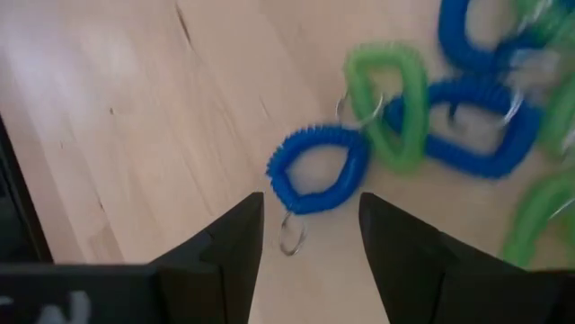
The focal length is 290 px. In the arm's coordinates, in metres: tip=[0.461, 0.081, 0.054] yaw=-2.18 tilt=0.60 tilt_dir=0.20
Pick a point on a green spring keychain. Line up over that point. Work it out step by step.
Green spring keychain: pixel (372, 57)
Going straight down, the gripper lands at: (343, 203)
Offset right in the image ~ 0.015 m
Offset up in the image ~ 0.070 m
Image right, in the arm's axes = (cos(yaw), sin(yaw)) = (cos(-2.18), sin(-2.18)) = (-0.572, -0.820)
Image up, in the arm's axes = (-sin(yaw), cos(yaw)) = (0.820, -0.572)
Move = offset right * image right + offset up * image up = 0.015 * (-0.572, -0.820) + 0.070 * (0.820, -0.572) = (0.049, -0.052) m
Goal = tip + move = (0.461, 0.081) + (0.049, -0.052) = (0.510, 0.029) m
Length of the move = sqrt(0.049**2 + (-0.052)**2) = 0.071 m
Lined up already (within 0.02 m)? 0.071 >= 0.02, so no
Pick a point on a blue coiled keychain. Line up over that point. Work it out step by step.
Blue coiled keychain: pixel (472, 90)
Going straight down, the gripper lands at: (343, 203)
Offset right in the image ~ 0.055 m
Offset up in the image ~ 0.049 m
Image right, in the arm's axes = (cos(yaw), sin(yaw)) = (cos(-2.18), sin(-2.18)) = (-0.572, -0.820)
Image up, in the arm's axes = (-sin(yaw), cos(yaw)) = (0.820, -0.572)
Move = offset right * image right + offset up * image up = 0.055 * (-0.572, -0.820) + 0.049 * (0.820, -0.572) = (0.009, -0.073) m
Goal = tip + move = (0.461, 0.081) + (0.009, -0.073) = (0.470, 0.008) m
Length of the move = sqrt(0.009**2 + (-0.073)**2) = 0.074 m
Lined up already (within 0.02 m)? 0.074 >= 0.02, so no
